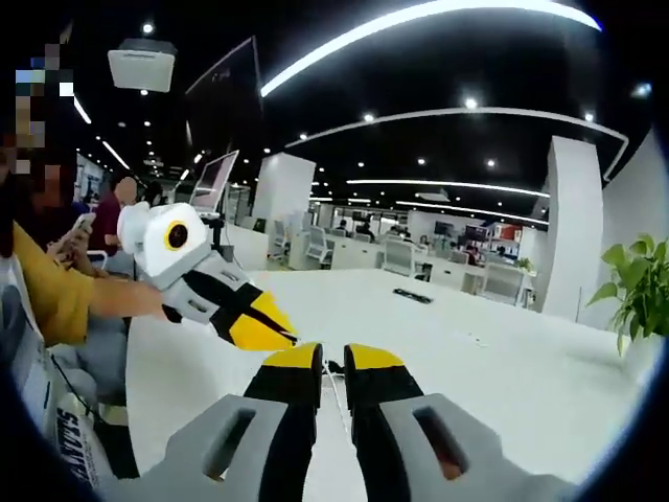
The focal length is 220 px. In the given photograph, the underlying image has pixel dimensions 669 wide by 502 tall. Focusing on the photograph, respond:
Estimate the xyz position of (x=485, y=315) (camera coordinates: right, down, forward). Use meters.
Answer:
(0.526, 0.227, 0.606)

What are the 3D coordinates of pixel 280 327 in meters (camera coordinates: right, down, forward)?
(-0.043, 0.064, 0.171)

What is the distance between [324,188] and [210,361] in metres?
5.407

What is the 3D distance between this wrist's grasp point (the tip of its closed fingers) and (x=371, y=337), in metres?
0.311

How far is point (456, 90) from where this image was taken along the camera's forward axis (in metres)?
1.831

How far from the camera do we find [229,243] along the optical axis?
6.640 feet

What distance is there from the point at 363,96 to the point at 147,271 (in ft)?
10.839

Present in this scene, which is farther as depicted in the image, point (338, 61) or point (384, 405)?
point (338, 61)

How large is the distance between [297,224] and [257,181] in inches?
75.18

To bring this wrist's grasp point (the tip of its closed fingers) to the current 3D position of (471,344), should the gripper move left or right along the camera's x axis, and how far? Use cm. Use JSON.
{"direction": "right", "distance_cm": 30.1}

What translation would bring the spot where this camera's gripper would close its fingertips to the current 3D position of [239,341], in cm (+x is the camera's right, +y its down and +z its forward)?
(-8.4, 1.6, 2.4)

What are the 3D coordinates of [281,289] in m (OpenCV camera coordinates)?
(-0.149, 0.115, 0.625)

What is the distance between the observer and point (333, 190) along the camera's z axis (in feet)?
17.386

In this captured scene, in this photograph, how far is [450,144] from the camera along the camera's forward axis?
317.6 cm

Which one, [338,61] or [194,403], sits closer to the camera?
[194,403]

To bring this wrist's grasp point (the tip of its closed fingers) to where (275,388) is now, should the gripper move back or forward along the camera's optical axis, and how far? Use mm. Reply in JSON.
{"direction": "back", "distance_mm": 59}

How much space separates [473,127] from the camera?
244.1 centimetres

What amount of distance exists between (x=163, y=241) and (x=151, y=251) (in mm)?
15

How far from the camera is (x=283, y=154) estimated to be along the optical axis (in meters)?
4.813

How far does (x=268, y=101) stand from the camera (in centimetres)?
295.9

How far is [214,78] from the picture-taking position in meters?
0.603

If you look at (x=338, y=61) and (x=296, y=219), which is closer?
(x=338, y=61)

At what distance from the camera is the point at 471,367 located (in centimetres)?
29.8

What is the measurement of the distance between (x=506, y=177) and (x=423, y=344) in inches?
189.92

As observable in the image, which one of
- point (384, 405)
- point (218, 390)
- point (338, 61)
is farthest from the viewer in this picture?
point (338, 61)

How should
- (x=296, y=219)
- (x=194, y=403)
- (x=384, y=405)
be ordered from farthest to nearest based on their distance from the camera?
(x=296, y=219), (x=194, y=403), (x=384, y=405)

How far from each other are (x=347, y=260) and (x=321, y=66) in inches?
105.28
